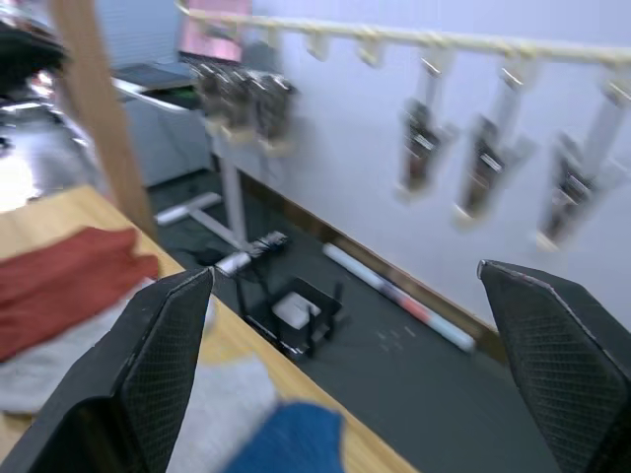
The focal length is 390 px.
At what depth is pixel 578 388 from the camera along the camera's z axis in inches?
2.63

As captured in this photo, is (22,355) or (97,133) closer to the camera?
(22,355)

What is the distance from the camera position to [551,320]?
74 millimetres

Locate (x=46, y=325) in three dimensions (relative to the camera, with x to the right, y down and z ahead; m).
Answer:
(-0.264, 0.092, 0.374)

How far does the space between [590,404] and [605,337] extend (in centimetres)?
1.2

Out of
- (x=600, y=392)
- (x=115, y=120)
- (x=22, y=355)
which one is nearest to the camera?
(x=600, y=392)

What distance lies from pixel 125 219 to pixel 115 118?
14.0 cm

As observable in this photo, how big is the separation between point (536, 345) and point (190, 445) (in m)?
0.298

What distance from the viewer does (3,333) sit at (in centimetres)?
36.7

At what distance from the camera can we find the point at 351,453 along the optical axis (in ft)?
0.970

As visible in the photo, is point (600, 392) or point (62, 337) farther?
point (62, 337)

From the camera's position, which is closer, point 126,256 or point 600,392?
point 600,392

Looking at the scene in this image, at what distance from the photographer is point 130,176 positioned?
21.50 inches

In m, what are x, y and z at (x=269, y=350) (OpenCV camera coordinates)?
(-0.045, 0.116, 0.379)

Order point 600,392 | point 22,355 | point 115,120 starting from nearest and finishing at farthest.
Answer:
point 600,392
point 22,355
point 115,120

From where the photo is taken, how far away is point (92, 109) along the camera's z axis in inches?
19.08

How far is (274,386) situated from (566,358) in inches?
12.17

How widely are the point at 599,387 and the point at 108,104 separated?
0.559 m

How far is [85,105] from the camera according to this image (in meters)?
0.476

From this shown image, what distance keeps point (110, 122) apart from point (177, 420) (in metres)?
0.516

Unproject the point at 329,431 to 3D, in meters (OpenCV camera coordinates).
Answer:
(0.012, 0.160, 0.307)

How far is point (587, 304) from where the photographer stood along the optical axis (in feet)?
0.239

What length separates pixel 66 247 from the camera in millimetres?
479
